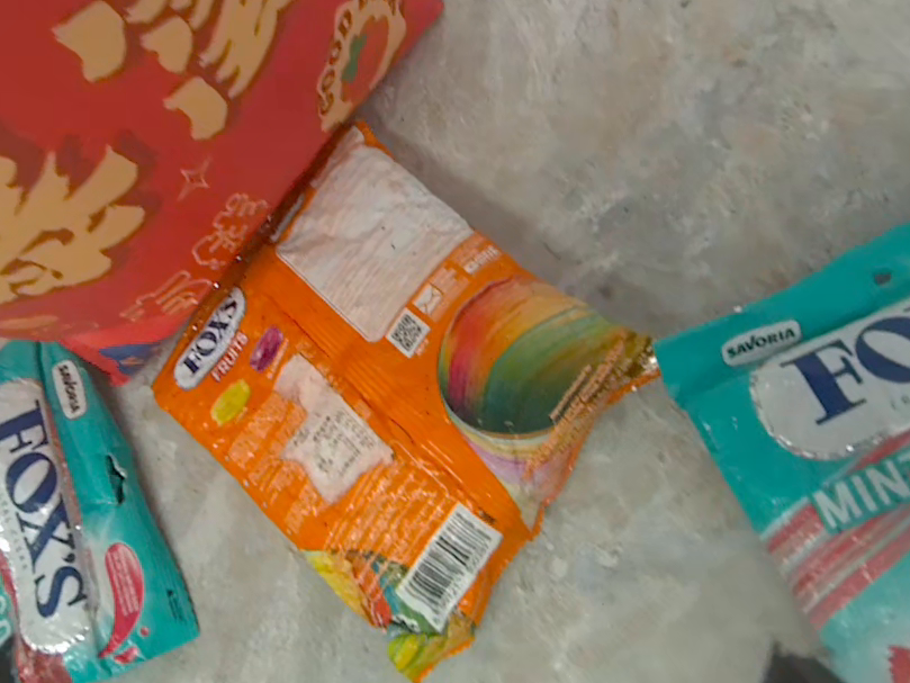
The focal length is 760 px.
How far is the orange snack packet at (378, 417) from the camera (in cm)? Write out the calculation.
Actual size ≈ 11.7 cm
Edge pixels: (289, 538), (502, 251)
Size in pixels = sqrt((502 - 289)^2 + (538 - 251)^2) = 357 px
Depth = focal length * actual size / size in pixels = 760 * 11.7 / 357 = 24.9 cm
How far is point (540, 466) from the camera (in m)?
0.24
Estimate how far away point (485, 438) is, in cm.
23.6
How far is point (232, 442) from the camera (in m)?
0.28
